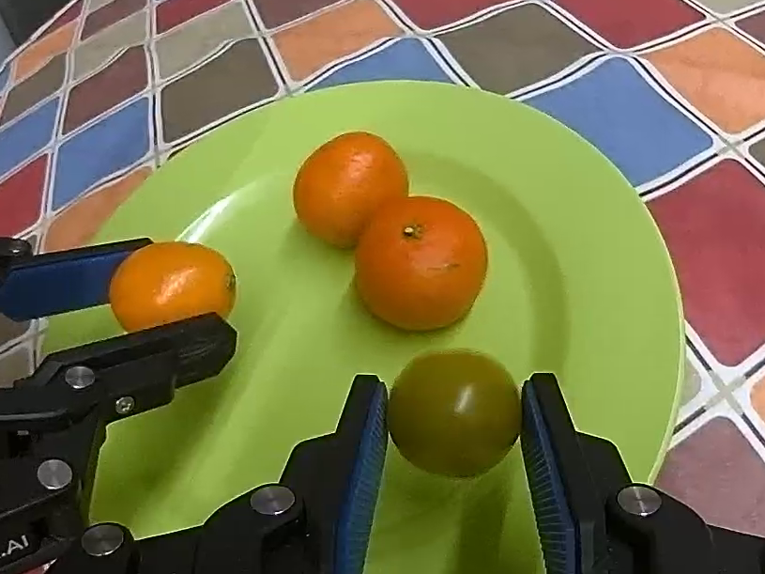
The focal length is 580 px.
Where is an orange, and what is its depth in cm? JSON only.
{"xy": [421, 255], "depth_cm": 16.3}
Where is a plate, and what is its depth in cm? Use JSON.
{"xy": [577, 298], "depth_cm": 17.0}
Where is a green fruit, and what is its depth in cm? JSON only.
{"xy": [452, 408], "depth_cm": 10.5}
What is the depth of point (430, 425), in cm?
10.5
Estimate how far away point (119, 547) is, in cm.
6.1
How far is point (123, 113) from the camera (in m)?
0.303
